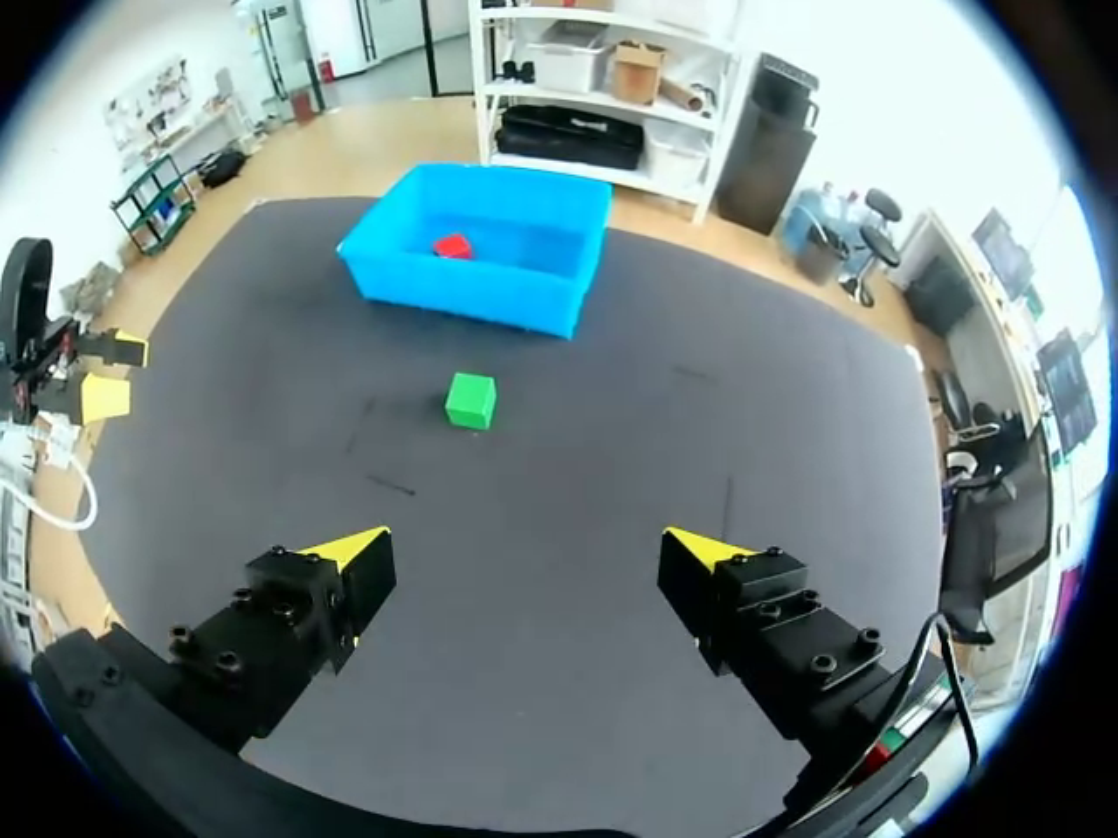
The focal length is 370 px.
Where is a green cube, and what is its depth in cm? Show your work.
Pixel: (472, 400)
Endpoints: (464, 427), (477, 376)
Apparent span = sqrt((477 - 464)^2 + (427 - 376)^2) = 53 px
Physical span: about 3.9 cm
Depth = focal length * physical span / apparent span = 370 * 3.9 / 53 = 27.2 cm
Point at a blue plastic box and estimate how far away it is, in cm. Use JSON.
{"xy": [533, 226], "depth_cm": 38.9}
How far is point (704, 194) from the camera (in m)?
1.42
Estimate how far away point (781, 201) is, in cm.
136.6
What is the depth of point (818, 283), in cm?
144.1
